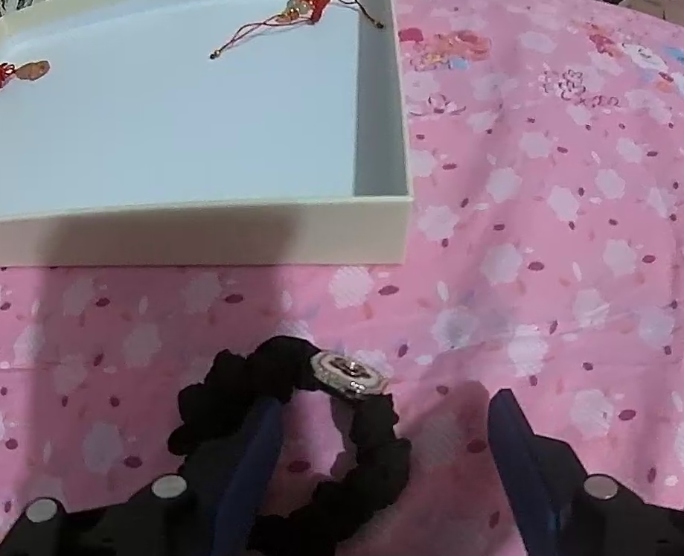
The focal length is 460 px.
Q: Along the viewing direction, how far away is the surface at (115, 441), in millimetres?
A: 127 millimetres or so.
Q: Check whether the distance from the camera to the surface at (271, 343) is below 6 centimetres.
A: no
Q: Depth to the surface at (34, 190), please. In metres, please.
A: That's 0.19 metres.
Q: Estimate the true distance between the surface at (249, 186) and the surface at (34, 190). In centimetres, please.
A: roughly 12 centimetres
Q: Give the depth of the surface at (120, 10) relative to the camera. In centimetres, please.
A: Maybe 28 centimetres.
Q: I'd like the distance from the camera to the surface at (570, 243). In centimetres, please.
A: Estimated at 16 centimetres.
